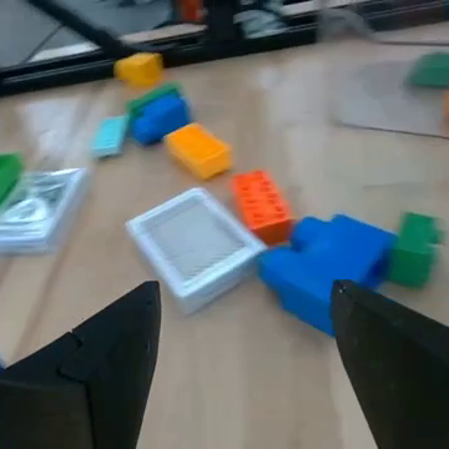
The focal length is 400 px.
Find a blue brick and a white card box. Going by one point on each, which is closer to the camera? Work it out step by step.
Blue brick: at (328, 263), depth ≈ 22.9 cm
White card box: at (193, 243), depth ≈ 28.1 cm
Depths: 22.9 < 28.1
Closer to the camera: blue brick
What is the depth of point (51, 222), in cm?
32.8
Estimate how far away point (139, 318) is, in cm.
8.2
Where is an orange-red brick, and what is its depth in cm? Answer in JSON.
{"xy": [262, 206], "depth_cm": 29.2}
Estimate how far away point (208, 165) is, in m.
0.351
